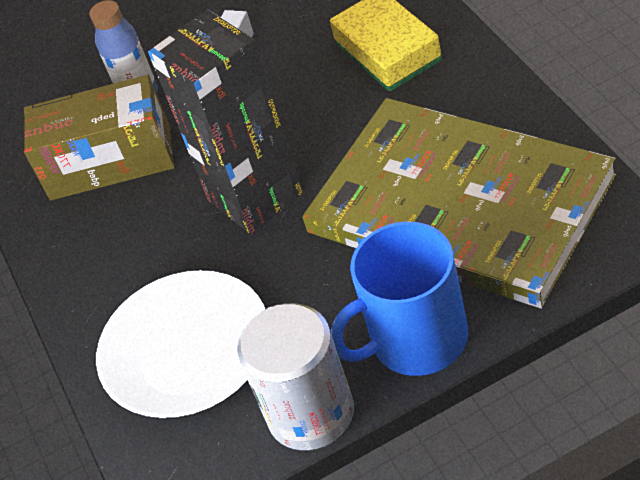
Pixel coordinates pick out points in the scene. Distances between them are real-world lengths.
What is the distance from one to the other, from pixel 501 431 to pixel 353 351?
42.69 inches

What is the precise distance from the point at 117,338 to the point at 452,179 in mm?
336

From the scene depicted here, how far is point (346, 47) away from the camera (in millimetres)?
1361

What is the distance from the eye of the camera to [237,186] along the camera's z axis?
3.902ft

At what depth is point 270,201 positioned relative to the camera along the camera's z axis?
1231 mm

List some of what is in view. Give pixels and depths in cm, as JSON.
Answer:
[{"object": "book", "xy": [467, 194], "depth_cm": 118.3}, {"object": "bottle", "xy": [118, 44], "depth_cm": 132.4}]

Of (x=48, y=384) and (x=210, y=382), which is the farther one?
(x=48, y=384)

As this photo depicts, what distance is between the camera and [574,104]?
8.337 ft

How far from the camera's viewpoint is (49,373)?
237.9 cm

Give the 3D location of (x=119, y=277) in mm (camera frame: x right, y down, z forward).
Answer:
(-189, 35, 1236)

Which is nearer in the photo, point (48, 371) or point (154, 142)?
point (154, 142)

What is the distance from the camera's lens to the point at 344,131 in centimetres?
129.9

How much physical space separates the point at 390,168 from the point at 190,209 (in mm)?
202

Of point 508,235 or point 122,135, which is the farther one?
point 122,135

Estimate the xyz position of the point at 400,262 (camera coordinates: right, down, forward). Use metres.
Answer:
(0.068, 0.019, 1.107)

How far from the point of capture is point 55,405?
2.33 m

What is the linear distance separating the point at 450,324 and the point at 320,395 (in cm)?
12.7

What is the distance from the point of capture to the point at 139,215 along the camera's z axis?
50.50 inches
